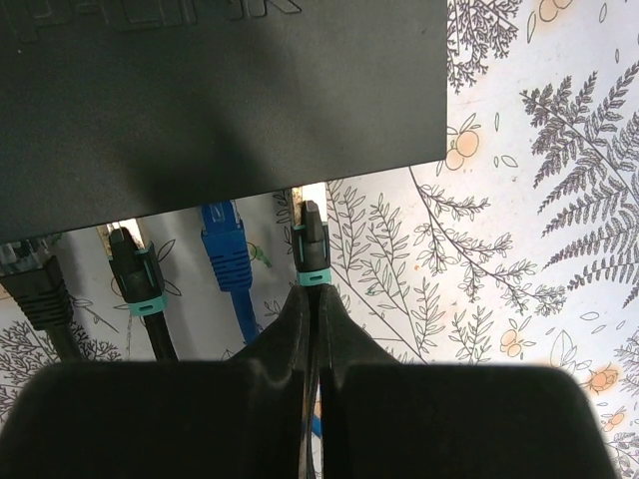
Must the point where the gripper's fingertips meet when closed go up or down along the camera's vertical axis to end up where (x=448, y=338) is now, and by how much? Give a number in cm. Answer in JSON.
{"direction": "down", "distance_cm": 2.6}

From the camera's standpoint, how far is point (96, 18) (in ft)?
0.28

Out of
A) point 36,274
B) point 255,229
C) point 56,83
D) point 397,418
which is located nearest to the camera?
point 397,418

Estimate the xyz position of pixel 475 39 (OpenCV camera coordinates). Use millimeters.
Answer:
(54, -71, 135)

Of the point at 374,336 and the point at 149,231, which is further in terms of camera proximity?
the point at 374,336

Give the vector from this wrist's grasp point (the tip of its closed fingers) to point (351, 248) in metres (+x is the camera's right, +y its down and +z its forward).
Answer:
(0.014, -0.017, 0.006)

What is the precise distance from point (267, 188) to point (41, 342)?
4.04 inches

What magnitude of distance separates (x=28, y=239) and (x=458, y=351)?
180 millimetres

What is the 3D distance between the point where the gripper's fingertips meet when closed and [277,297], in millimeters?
17

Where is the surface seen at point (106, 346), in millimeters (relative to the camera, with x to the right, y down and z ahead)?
(-80, 38, 145)

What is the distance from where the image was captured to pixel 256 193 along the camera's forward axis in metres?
0.11

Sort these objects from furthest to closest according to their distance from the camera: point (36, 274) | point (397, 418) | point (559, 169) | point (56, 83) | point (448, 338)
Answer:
point (448, 338), point (559, 169), point (36, 274), point (56, 83), point (397, 418)

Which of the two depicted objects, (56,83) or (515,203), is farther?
(515,203)

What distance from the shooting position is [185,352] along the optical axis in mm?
154

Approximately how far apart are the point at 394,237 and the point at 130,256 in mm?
96

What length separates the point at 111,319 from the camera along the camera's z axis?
0.14m

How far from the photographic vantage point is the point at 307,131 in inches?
4.19

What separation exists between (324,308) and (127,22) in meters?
0.09

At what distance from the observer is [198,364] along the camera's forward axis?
0.04 m

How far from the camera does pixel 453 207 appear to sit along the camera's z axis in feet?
0.52

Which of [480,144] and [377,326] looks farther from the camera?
[377,326]

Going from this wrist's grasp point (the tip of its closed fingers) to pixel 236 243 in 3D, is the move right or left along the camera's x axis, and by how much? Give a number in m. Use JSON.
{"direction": "left", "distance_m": 0.025}

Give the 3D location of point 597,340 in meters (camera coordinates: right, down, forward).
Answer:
(0.154, 0.054, 0.215)

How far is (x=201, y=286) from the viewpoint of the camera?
146mm

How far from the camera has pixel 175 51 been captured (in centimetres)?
9.1

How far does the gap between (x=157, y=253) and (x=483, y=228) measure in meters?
0.13

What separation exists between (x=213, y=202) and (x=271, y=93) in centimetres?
3.3
